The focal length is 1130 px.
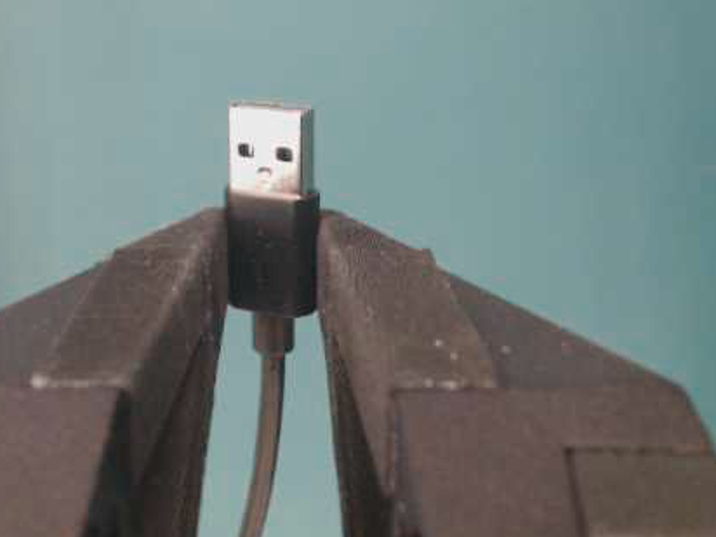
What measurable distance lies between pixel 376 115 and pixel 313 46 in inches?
1.03

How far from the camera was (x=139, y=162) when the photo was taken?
0.305 m

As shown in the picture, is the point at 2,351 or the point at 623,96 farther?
the point at 623,96

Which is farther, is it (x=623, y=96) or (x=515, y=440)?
(x=623, y=96)

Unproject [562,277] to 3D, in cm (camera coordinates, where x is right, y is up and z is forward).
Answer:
(5.8, -0.2, 32.9)

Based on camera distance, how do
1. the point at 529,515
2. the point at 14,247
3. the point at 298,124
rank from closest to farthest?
the point at 529,515, the point at 298,124, the point at 14,247

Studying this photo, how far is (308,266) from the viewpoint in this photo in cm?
15.7

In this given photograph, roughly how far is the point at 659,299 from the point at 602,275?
19 millimetres

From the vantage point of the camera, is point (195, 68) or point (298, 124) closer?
point (298, 124)

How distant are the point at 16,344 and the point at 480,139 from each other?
247mm

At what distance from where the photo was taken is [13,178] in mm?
299

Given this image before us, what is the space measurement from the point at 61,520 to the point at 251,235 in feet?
0.304

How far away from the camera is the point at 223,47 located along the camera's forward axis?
0.308 metres

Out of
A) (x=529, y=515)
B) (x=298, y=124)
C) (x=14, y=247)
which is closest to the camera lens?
(x=529, y=515)

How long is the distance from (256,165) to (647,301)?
207mm

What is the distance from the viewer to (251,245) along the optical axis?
15.6 cm

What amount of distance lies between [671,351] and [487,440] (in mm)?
274

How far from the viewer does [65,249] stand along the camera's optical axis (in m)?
0.303

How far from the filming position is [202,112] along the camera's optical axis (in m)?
0.308

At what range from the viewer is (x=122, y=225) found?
30.5 centimetres

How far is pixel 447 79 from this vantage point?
0.320 meters

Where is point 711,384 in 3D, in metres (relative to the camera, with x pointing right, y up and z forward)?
(0.103, -0.034, 0.338)

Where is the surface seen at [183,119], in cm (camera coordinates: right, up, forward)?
(-4.8, 4.1, 30.7)
